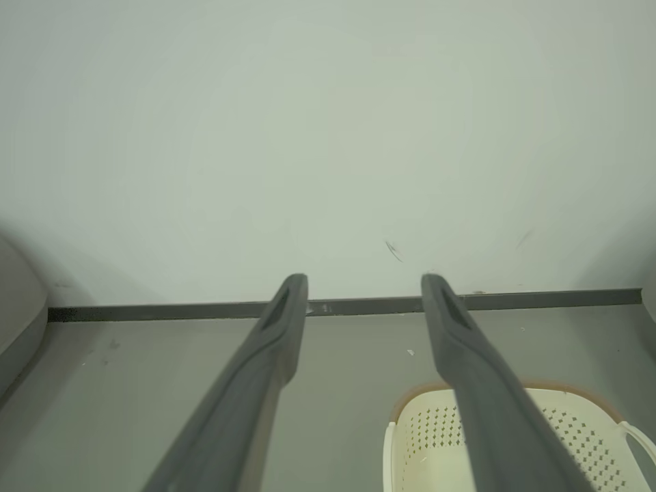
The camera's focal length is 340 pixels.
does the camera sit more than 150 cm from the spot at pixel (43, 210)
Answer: No
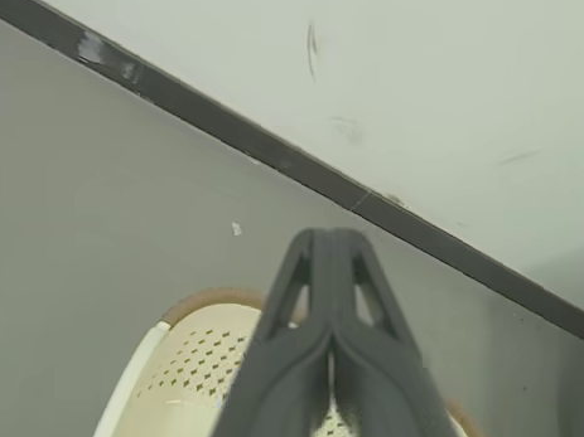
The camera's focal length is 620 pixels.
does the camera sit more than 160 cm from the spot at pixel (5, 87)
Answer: No
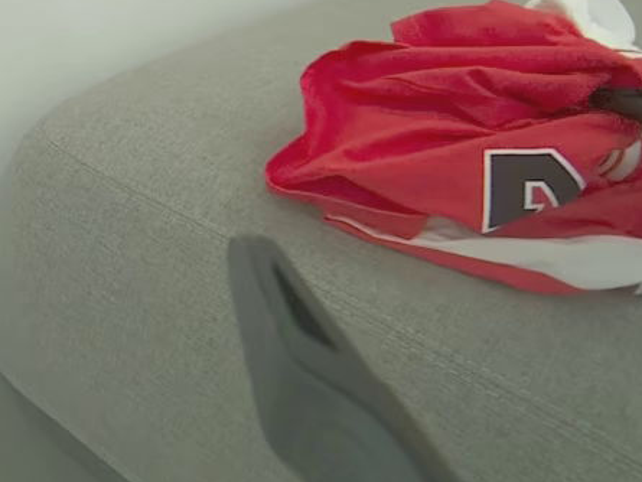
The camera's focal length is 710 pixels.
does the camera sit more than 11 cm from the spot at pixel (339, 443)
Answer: No
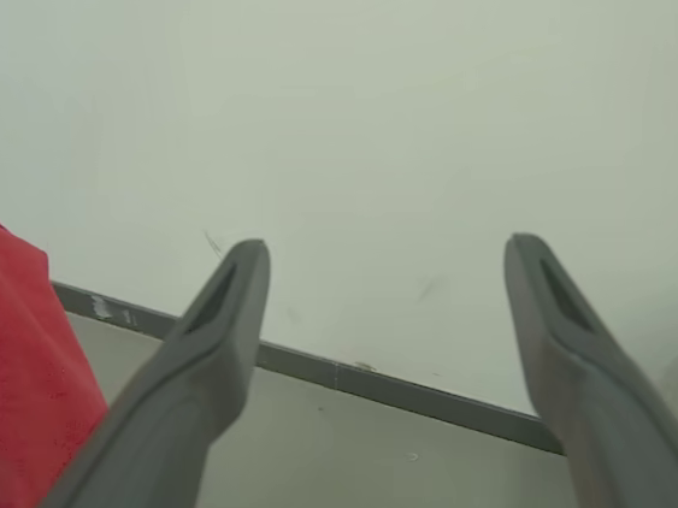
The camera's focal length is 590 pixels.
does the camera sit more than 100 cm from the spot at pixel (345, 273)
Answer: No
